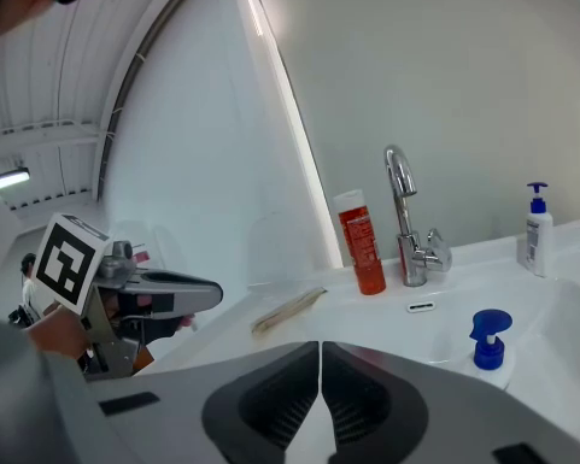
Q1. Based on this photo, what's the distance between pixel x=330, y=148 and pixel x=214, y=377 (metres)? No need to be exact.
A1. 0.61 m.

Q2. i need the depth for pixel x=425, y=211
[metres] No need to be exact.
A2. 0.43 m.

Q3. Along the viewing direction, how far away is pixel x=214, y=377 (metres)? No need to be exact.
A3. 0.06 m.

Q4. How far into the scene is pixel x=268, y=248, counting from the camera (metres)? No need to be exact.
A4. 0.57 m.

Q5. Could you estimate how far pixel x=330, y=148 is from the camera (metres)? No need to be exact.
A5. 0.55 m.

